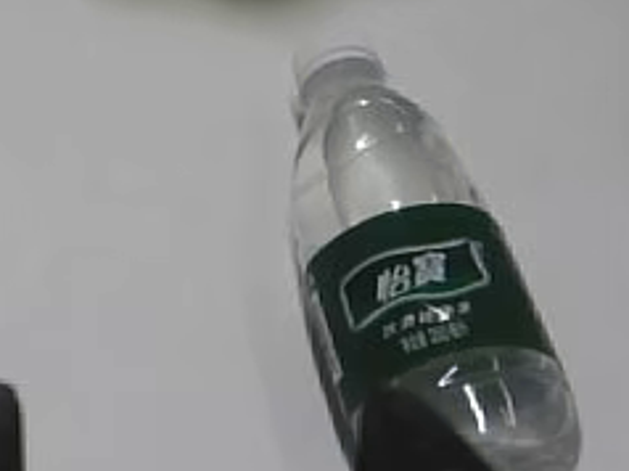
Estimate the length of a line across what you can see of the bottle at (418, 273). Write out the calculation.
Physical span ~ 6.4 cm
Edge pixels: (306, 311), (507, 244)
Span in pixels = sqrt((507 - 306)**2 + (311 - 244)**2) = 212 px
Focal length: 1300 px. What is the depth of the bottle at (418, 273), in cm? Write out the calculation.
Depth = focal length * physical span / span in pixels = 1300 * 6.4 / 212 = 39.2 cm
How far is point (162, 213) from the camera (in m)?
0.457
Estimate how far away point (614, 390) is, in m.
0.418
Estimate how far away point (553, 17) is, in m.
0.538
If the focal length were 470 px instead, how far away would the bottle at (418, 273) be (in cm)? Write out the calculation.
Depth = focal length * physical span / span in pixels = 470 * 6.4 / 212 = 14.2 cm
